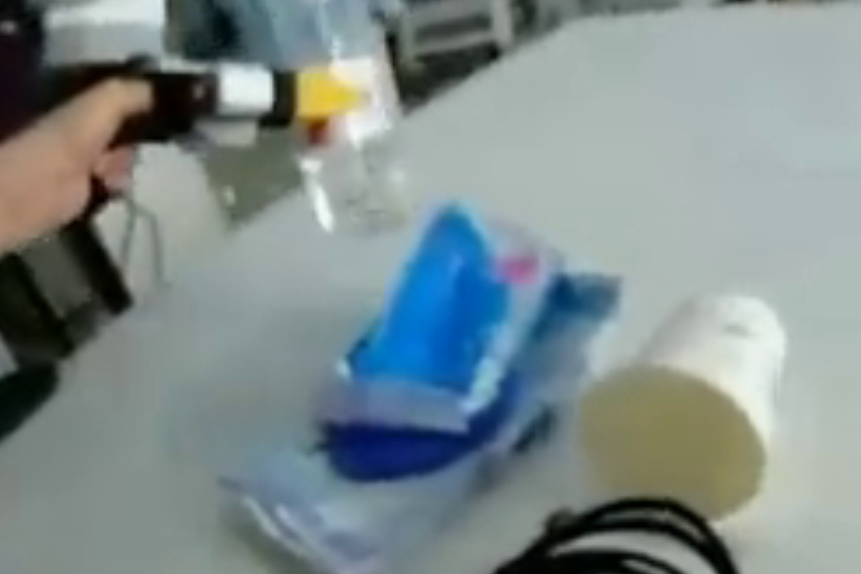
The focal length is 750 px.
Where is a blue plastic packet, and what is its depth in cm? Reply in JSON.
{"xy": [421, 383], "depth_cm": 34.2}
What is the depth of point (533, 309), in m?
0.380
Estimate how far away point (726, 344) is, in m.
0.258
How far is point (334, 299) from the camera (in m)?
0.521
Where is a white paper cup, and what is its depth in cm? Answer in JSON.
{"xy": [680, 404], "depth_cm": 24.5}
